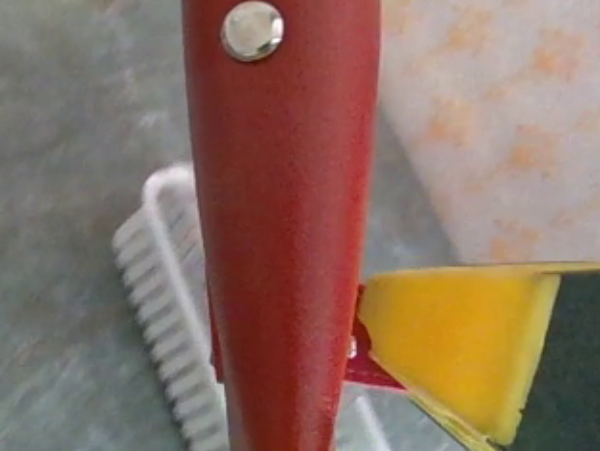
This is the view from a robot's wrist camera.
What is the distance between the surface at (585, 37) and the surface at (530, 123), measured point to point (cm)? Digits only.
9.3
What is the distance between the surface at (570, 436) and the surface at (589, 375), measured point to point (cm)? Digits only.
1.2
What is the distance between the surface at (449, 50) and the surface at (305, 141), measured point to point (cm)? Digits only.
73.9
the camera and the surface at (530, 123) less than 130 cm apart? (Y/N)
Y
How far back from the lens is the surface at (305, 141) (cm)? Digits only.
7.9
